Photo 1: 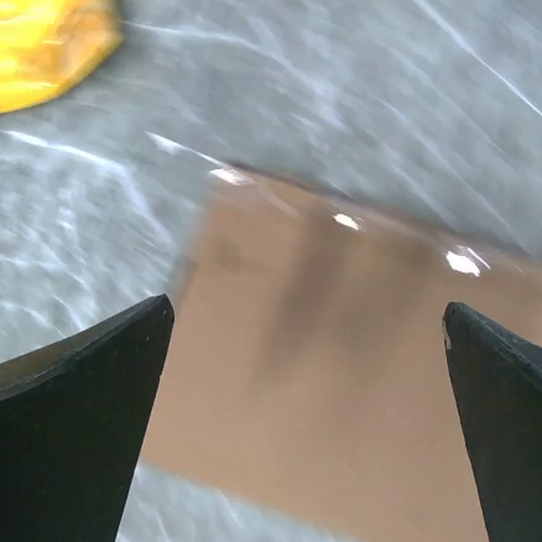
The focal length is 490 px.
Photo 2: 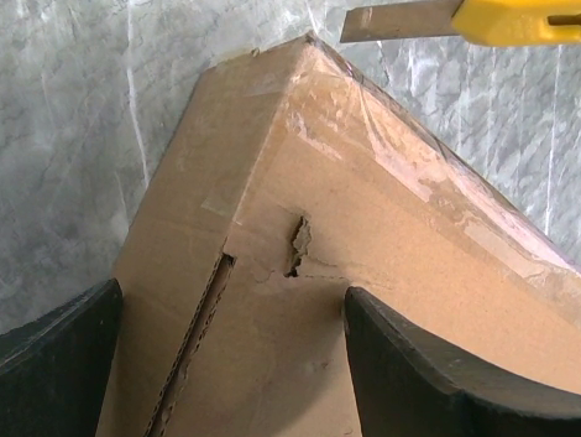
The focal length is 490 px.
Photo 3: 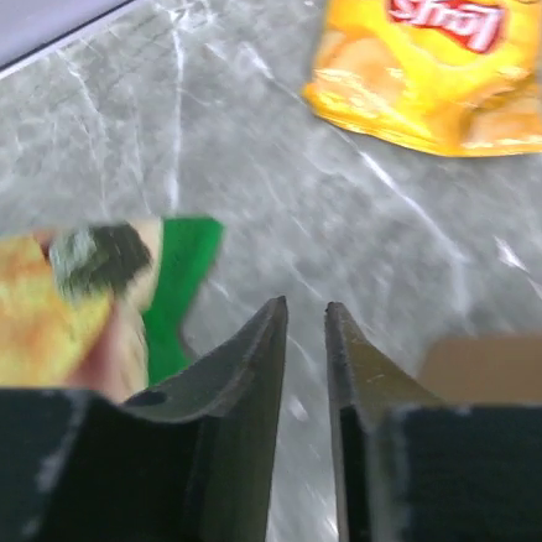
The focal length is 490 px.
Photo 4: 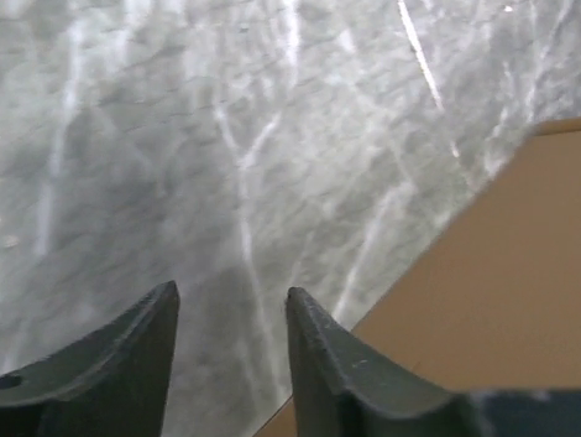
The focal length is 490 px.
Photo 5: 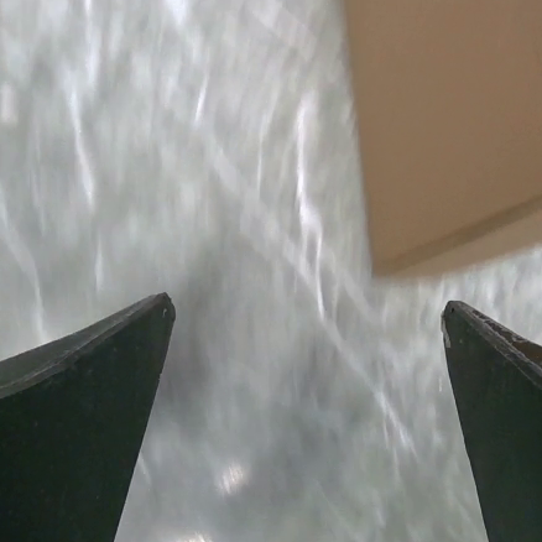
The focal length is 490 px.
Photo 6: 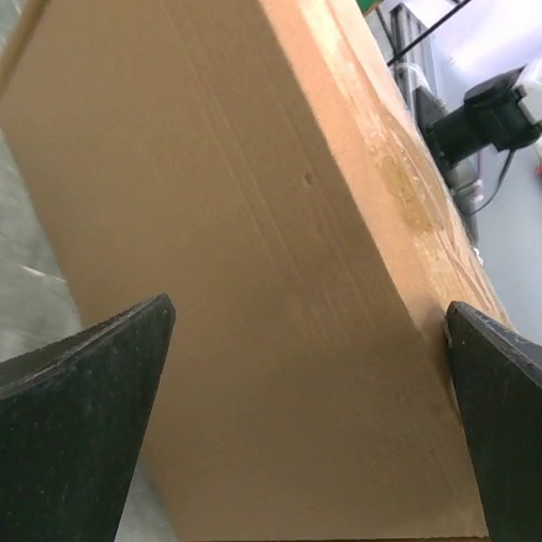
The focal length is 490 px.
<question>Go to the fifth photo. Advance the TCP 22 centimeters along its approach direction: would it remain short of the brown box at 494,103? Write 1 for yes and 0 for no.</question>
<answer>0</answer>
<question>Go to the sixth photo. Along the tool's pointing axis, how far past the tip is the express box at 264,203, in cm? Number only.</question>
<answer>3.2</answer>
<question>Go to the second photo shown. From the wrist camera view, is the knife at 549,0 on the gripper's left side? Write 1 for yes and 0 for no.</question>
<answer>0</answer>
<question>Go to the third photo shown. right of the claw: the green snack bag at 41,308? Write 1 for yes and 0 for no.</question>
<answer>0</answer>
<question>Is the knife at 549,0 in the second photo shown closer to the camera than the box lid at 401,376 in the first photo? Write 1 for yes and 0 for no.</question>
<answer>1</answer>
